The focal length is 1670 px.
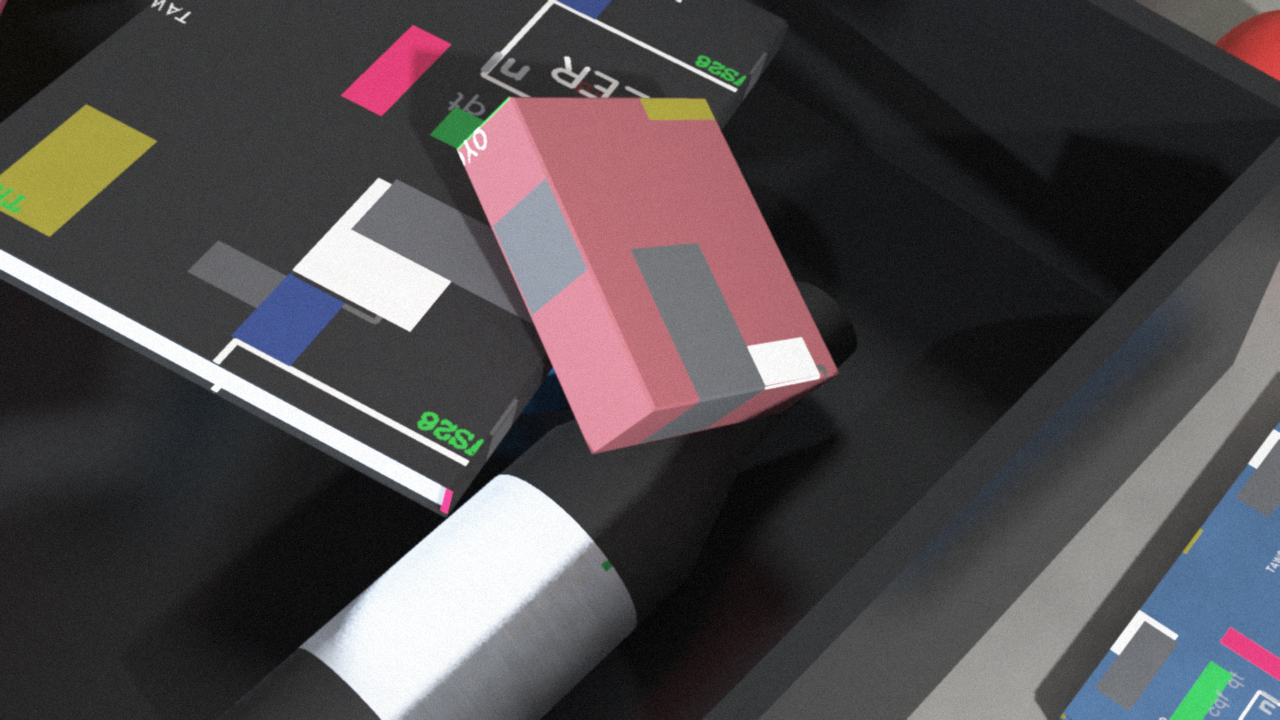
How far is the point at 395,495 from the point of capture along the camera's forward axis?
21.22 inches

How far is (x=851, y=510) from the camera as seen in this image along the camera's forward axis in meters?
0.530

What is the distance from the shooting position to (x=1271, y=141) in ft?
1.556

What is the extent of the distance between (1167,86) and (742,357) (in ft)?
0.510

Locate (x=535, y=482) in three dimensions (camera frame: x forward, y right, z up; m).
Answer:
(0.472, -0.030, -0.035)

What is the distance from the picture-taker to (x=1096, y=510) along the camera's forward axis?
0.527 m

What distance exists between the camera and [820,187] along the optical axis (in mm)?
607

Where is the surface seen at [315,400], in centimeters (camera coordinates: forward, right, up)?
(42.0, -8.2, -1.0)

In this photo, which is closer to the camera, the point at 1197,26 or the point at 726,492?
the point at 726,492

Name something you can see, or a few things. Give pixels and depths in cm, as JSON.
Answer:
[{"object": "bottle", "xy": [526, 577], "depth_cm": 45.5}]

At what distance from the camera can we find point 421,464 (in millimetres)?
415

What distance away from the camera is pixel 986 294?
1.892 feet

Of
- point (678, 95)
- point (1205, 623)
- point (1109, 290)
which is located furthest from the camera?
point (1109, 290)

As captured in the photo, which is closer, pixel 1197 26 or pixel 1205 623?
pixel 1205 623

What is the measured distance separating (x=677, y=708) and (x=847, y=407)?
0.120 m

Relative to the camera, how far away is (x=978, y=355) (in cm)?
56.2

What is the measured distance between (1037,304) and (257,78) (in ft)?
0.885

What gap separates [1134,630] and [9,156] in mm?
346
